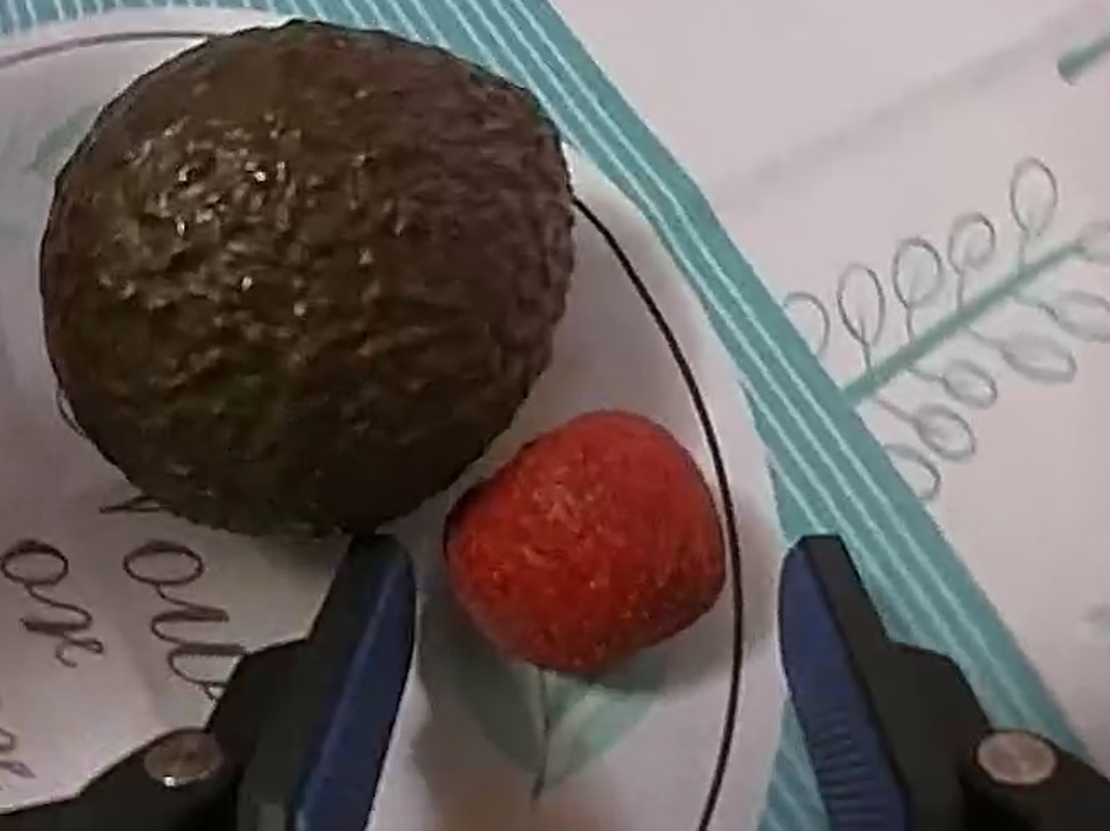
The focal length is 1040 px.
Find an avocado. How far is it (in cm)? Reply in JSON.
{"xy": [306, 296], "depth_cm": 9.6}
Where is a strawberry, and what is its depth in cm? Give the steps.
Position in the image: (588, 541)
Opposite edges: (467, 615), (705, 480)
Apparent span = √((705 - 467)² + (615 - 480)²) = 274 px
Real span ≈ 3.2 cm
Distance = focal length · real span / apparent span = 1040 · 3.2 / 274 = 12.1 cm
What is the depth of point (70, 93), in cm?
16.6
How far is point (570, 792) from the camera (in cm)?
12.4
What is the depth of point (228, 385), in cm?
9.6
